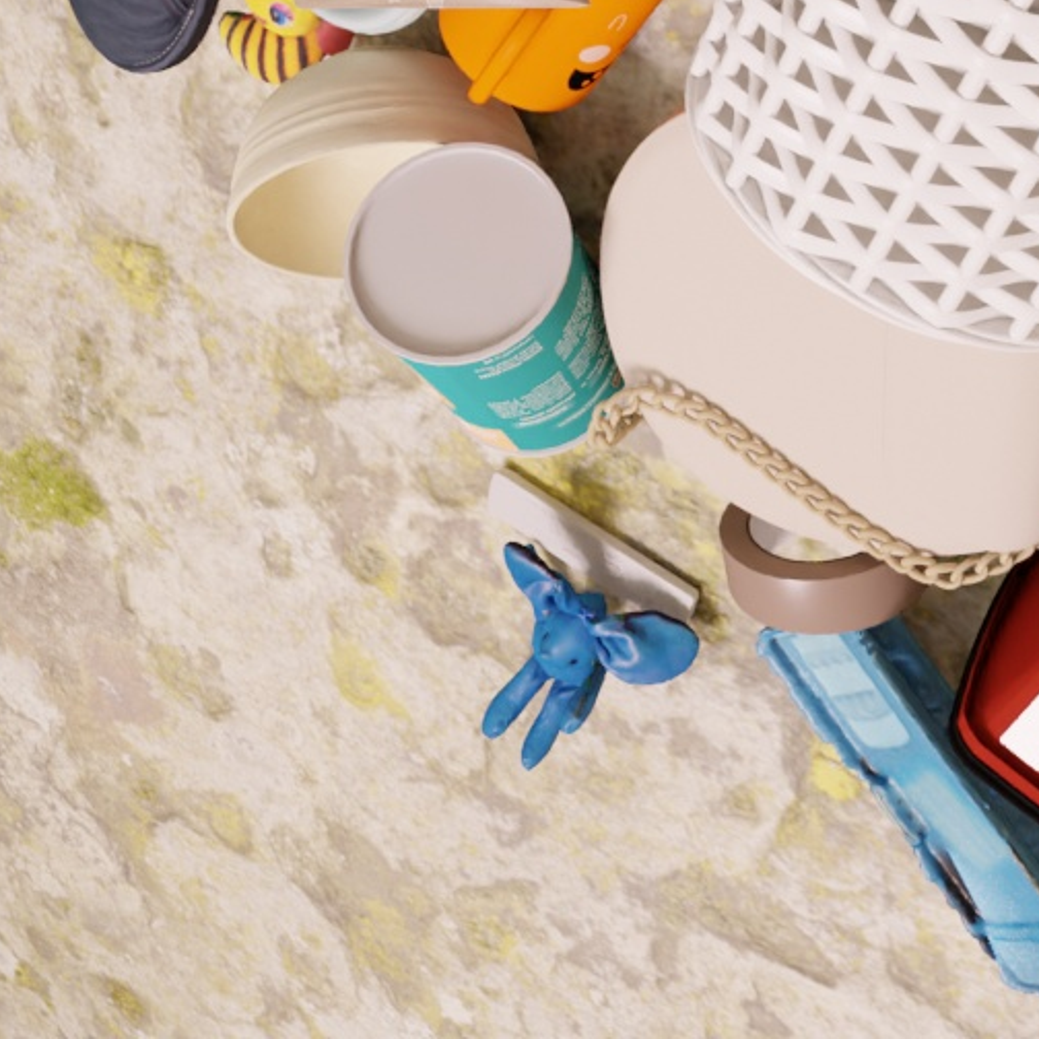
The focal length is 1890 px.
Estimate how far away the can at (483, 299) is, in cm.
85.6
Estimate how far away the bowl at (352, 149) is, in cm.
89.0
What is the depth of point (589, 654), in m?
0.99
